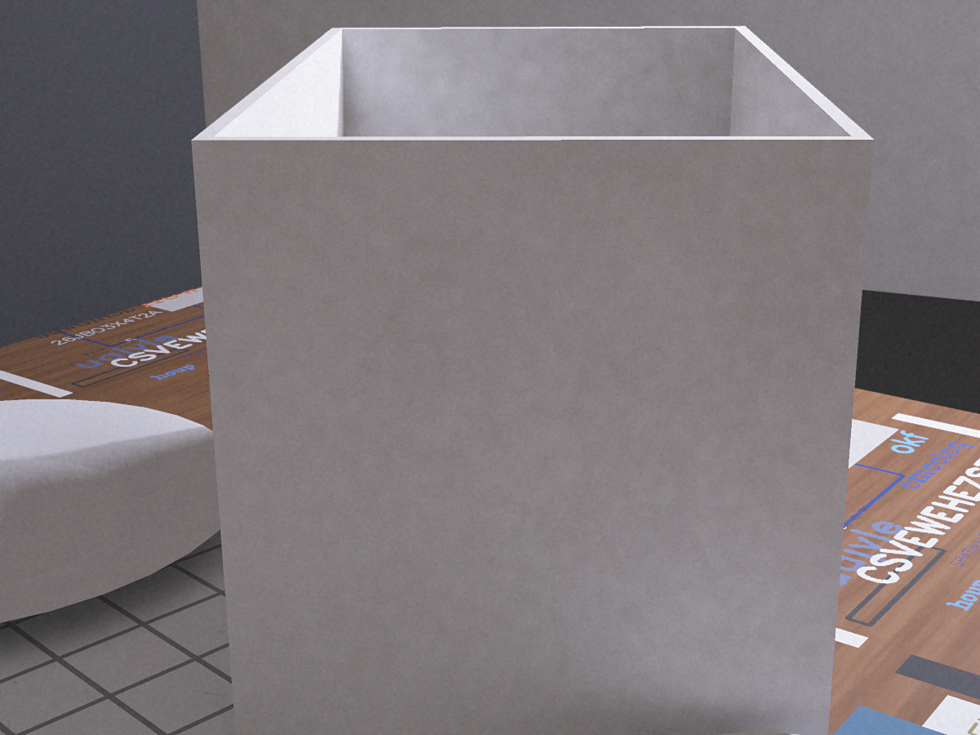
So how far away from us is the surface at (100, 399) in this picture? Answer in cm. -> 86.7 centimeters
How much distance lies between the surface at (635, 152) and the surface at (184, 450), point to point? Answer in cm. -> 39.3 centimeters
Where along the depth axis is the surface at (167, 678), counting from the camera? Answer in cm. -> 57.0 centimeters
